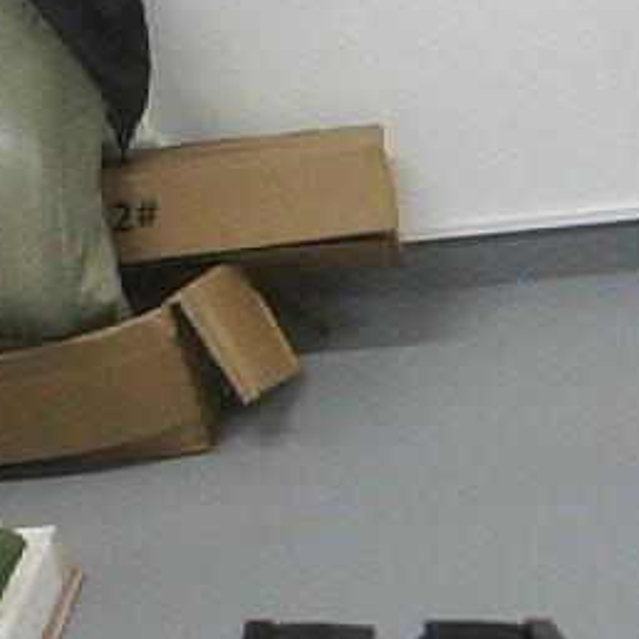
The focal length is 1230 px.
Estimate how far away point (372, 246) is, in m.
2.06
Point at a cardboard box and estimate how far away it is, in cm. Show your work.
Position in the image: (291, 204)
Edges: (244, 140), (258, 276)
Span in pixels = √((258 - 244)² + (276 - 140)²) = 137 px
Real span ≈ 24.6 cm
Distance from the camera = focal length × real span / span in pixels = 1230 × 24.6 / 137 = 220.9 cm
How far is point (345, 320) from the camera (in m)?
2.35
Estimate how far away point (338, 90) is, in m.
2.24
